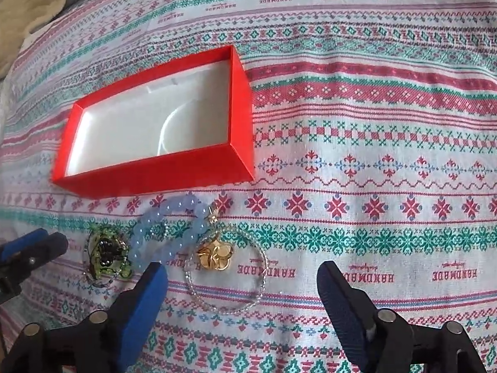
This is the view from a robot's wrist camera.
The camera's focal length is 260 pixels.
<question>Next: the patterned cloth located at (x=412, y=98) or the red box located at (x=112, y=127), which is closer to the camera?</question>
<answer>The patterned cloth, I think.</answer>
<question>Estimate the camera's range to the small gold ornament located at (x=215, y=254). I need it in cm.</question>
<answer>Around 18 cm.</answer>
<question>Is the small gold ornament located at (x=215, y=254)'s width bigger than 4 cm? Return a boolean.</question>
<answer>False</answer>
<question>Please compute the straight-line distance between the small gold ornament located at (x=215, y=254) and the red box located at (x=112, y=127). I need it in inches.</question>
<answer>6 in or so.</answer>
